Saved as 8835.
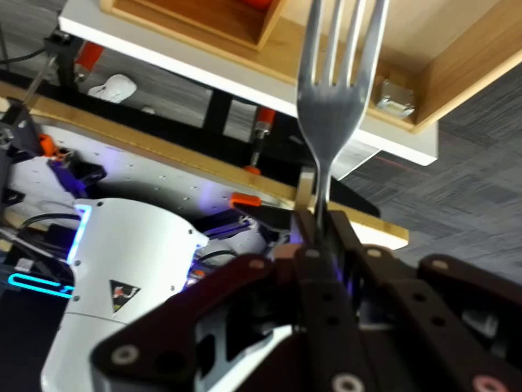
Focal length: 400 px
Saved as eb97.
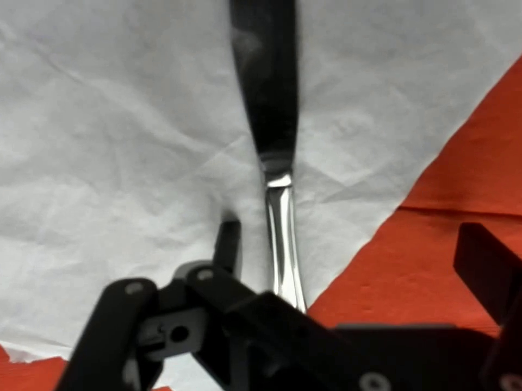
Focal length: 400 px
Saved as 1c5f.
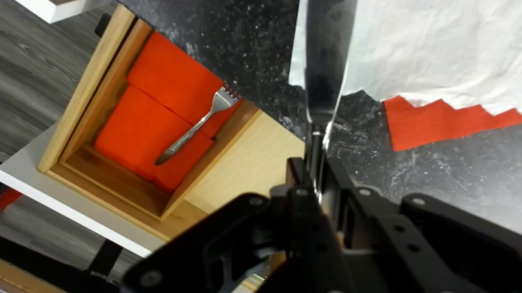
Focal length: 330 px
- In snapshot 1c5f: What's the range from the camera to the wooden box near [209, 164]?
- Somewhere near 39.5 cm.
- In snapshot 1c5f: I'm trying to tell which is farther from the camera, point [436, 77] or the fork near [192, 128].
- Farther: the fork near [192, 128]
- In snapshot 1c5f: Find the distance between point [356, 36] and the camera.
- Roughly 21.5 cm.
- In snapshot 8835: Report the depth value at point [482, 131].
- I'd estimate 168.6 cm.
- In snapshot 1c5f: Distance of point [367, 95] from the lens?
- Somewhere near 23.7 cm.
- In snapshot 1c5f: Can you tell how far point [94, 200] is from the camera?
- Close to 42.1 cm.
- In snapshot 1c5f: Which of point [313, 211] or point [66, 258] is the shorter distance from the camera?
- Looks like point [313, 211].
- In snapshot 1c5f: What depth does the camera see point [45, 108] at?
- That's 128.8 cm.
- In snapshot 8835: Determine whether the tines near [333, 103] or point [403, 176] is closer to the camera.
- That would be the tines near [333, 103].
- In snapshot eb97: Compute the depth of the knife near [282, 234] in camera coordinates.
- Its depth is about 15.6 cm.
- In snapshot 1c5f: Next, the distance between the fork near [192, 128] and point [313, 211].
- Around 33.8 cm, point to point.
